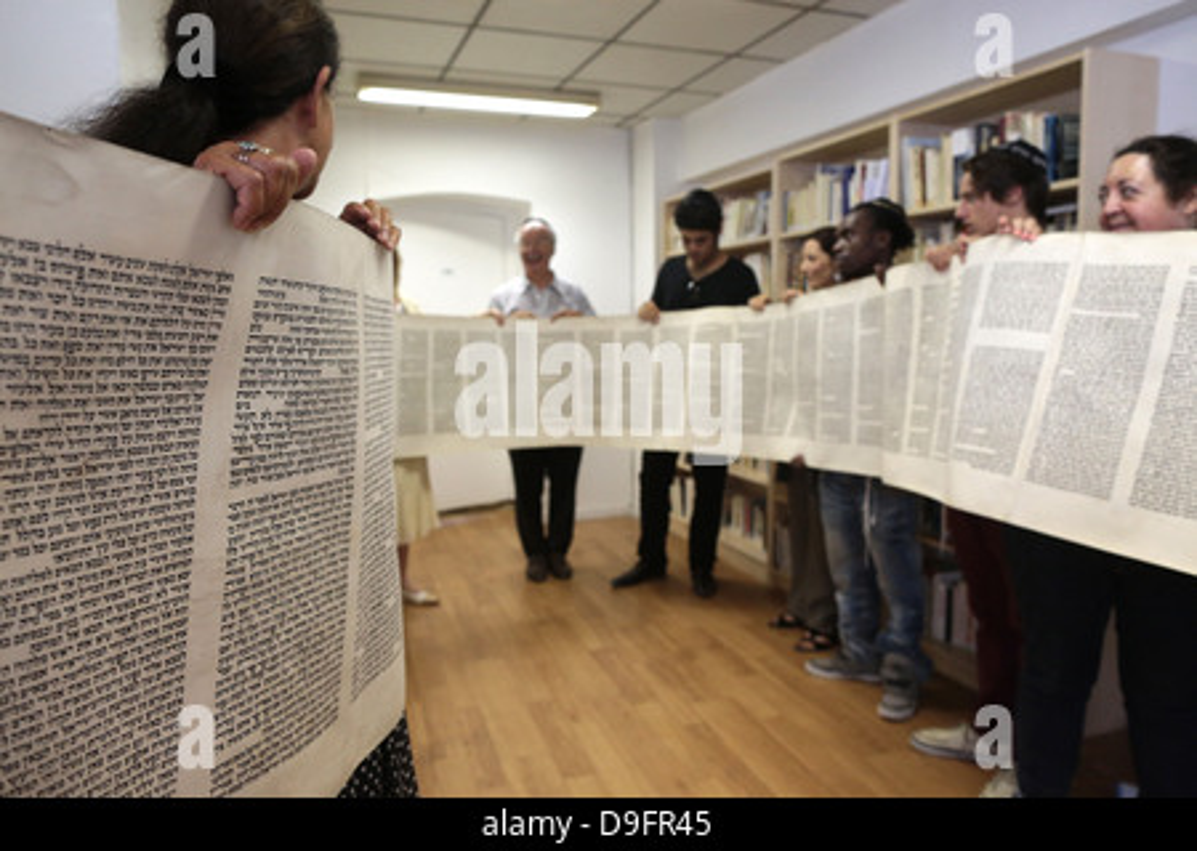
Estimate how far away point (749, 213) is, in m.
3.990
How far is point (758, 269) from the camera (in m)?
3.901
